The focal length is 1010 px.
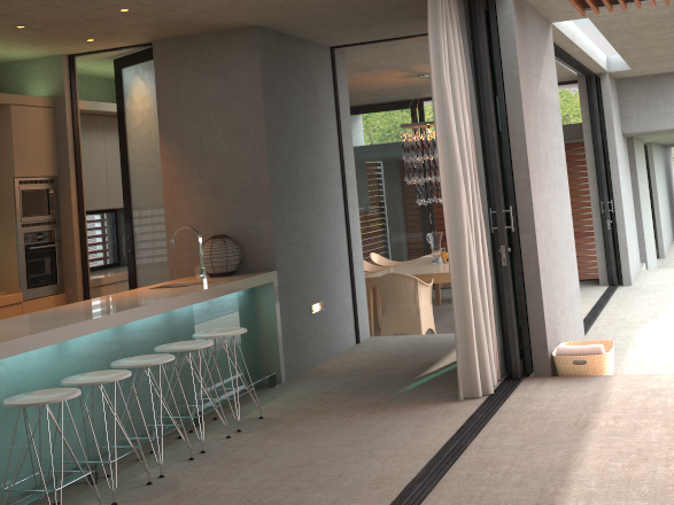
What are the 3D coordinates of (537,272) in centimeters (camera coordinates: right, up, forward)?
(152, -15, 775)

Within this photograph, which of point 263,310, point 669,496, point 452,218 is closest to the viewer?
point 669,496

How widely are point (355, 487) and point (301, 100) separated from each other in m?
4.60

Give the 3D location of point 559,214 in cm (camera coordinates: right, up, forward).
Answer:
(198, 34, 901)

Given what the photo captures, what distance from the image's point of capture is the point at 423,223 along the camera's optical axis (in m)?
17.4

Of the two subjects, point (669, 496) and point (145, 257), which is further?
point (145, 257)

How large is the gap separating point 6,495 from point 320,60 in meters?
5.60

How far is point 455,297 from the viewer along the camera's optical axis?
23.6ft

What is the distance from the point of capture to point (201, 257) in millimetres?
7816

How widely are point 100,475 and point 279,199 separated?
313cm

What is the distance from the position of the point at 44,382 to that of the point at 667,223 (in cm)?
2640

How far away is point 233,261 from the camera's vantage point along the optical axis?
27.4ft

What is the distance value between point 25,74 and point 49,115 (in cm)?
50

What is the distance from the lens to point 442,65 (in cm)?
708

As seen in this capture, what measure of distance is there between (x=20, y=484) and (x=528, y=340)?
3.85 meters

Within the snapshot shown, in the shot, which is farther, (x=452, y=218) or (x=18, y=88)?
(x=18, y=88)

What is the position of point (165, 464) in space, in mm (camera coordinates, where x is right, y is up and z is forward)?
(-1003, -1227, 6264)

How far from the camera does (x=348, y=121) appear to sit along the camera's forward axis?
10.4m

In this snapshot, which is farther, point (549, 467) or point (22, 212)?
point (22, 212)

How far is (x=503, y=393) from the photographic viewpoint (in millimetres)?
7343

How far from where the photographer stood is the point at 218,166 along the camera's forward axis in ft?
28.2

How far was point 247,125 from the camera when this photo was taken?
847cm

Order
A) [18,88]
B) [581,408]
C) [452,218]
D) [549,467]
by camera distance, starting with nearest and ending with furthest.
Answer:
[549,467], [581,408], [452,218], [18,88]
